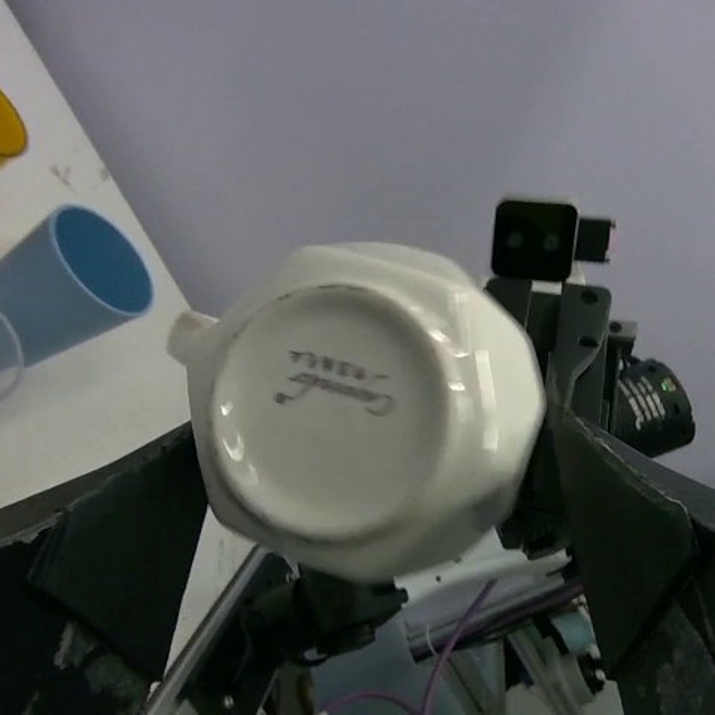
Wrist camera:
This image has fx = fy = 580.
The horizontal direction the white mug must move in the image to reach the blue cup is left.
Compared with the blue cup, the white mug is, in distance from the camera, closer.
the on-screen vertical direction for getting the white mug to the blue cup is up
